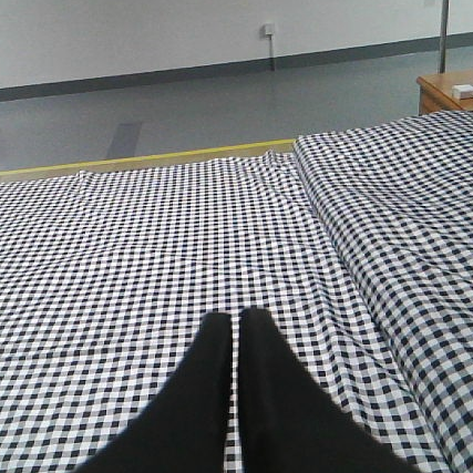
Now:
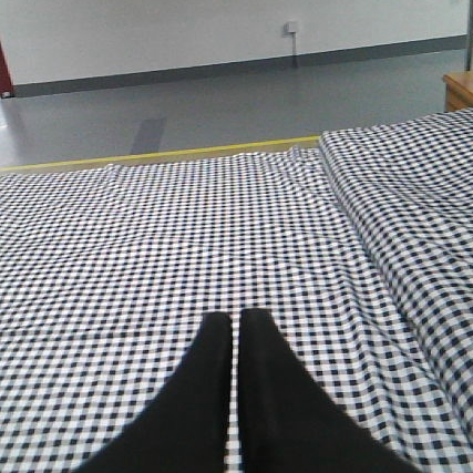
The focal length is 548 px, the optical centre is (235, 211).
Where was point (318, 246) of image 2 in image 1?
[292, 253]
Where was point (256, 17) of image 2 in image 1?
[232, 19]
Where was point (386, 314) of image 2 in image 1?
[360, 323]
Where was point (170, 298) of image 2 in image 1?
[140, 311]
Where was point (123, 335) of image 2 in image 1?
[91, 352]
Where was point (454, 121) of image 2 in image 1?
[428, 124]
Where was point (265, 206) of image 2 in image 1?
[239, 213]
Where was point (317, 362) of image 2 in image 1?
hidden
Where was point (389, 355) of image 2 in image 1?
[363, 366]
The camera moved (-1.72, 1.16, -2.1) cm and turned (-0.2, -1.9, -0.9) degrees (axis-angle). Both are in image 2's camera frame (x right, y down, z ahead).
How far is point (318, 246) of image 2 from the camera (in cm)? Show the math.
Same point in image 1: (292, 253)
Lens distortion: small
Without the rotation = (292, 253) rotated by (0.2, 1.9, 0.9) degrees = (310, 252)
Shift in x = 310 - 318 = -8 px, too small to triangulate
Estimated depth ≈ 102.7 cm
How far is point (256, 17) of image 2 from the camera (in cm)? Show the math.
Same point in image 1: (232, 19)
Lens distortion: small
Without the rotation = (232, 19) rotated by (0.2, 1.9, 0.9) degrees = (253, 17)
Shift in x = 253 - 256 = -3 px, too small to triangulate
Estimated depth ≈ 430.5 cm
